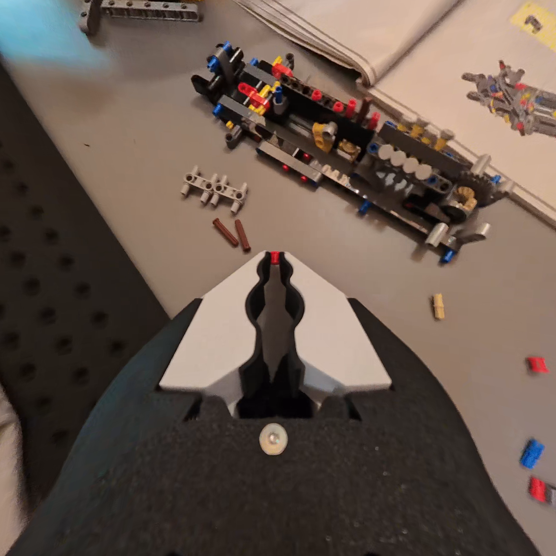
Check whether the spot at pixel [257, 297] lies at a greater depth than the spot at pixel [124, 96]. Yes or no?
no

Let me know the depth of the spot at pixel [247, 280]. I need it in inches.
Roughly 4.2 inches.

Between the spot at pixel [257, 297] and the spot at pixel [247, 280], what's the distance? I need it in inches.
approx 0.4 inches

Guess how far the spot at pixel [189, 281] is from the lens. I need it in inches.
About 6.4 inches.

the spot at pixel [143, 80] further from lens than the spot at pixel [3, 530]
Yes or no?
yes

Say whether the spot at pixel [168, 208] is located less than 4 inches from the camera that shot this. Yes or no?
no

